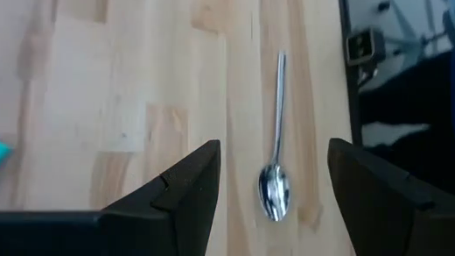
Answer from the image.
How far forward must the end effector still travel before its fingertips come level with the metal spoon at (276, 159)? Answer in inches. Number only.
7.7

